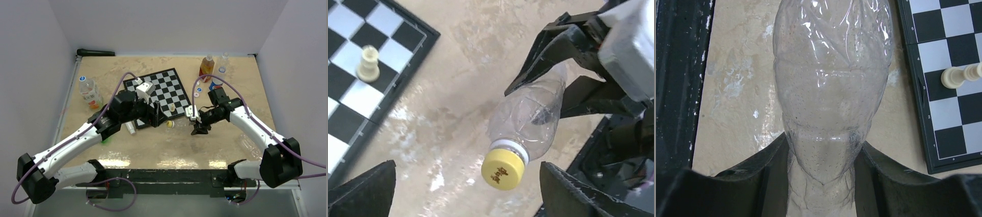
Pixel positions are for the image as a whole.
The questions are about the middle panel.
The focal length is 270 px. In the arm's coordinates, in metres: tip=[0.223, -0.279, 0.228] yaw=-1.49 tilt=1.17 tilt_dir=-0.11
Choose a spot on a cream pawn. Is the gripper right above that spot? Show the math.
Cream pawn: pixel (367, 64)
Spot straight below the gripper: (403, 185)
Gap right in the image ≈ -0.058 m
Gap up in the image ≈ 0.122 m
Image right, in the arm's axes = (cos(yaw), sin(yaw)) = (cos(-1.49), sin(-1.49)) = (0.081, -0.997)
Image up, in the arm's axes = (-sin(yaw), cos(yaw)) = (0.997, 0.081)
Move = gap right × image right + gap up × image up = -0.058 × (0.081, -0.997) + 0.122 × (0.997, 0.081) = (0.117, 0.068) m
Goal = tip + move = (0.223, -0.279) + (0.117, 0.068) = (0.340, -0.211) m
Distance to move = √(0.117² + 0.068²) = 0.135 m
Lined up (within 0.02 m)? 0.135 ≥ 0.02, so no
